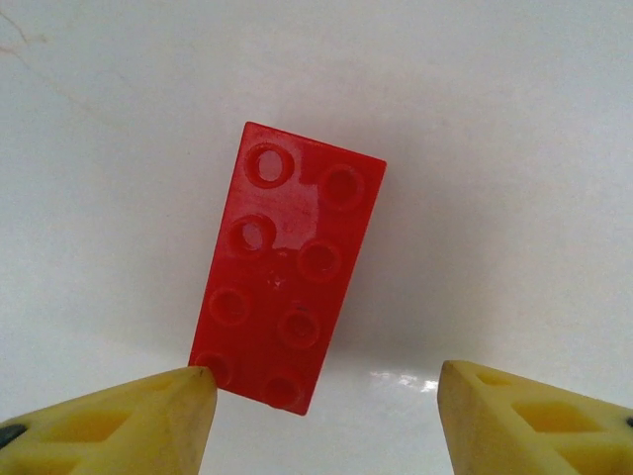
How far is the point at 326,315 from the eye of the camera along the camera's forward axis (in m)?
0.09

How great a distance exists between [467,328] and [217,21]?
0.336 ft

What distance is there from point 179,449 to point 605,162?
0.12 meters

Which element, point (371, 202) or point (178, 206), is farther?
point (178, 206)

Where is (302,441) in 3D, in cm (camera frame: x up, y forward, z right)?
(-6.1, 11.6, -0.4)

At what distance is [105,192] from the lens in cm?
10.8

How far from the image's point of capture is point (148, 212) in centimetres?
10.8

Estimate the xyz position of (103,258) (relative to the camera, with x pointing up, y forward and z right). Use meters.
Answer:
(-0.006, 0.112, -0.062)

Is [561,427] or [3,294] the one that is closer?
[561,427]

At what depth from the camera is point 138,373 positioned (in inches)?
4.64

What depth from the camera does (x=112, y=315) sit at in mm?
115

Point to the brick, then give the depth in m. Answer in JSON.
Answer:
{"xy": [288, 278], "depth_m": 0.086}

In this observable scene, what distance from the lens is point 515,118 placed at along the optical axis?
9.3 centimetres

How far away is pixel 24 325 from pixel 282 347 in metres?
0.09

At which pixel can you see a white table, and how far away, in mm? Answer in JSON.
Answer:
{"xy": [514, 148], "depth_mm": 95}

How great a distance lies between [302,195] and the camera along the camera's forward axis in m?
0.08

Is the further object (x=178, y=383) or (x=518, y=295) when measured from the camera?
(x=518, y=295)

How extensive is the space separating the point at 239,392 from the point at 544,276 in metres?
0.08

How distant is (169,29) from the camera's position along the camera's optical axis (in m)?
0.10
